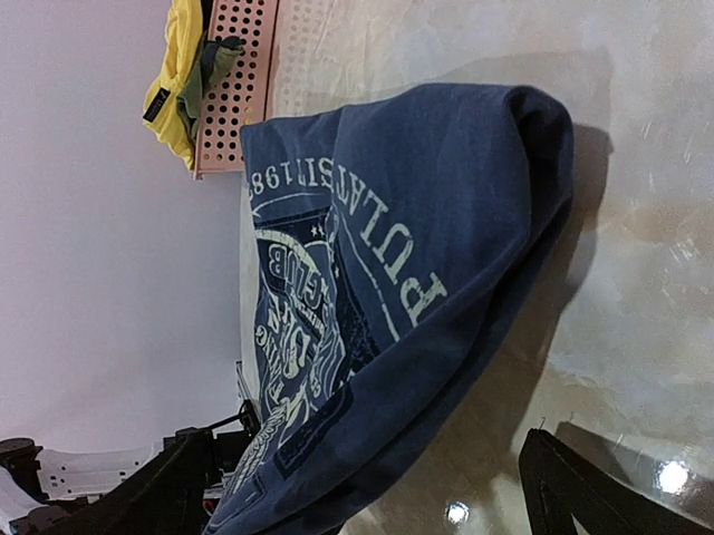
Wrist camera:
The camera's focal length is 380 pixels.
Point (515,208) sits 81 mm from the camera.
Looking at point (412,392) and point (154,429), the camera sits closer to point (412,392).
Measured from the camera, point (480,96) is 86 mm away.
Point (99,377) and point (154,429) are 157 mm apart.
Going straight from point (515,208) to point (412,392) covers 53 mm.
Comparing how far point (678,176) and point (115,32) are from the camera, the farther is point (115,32).
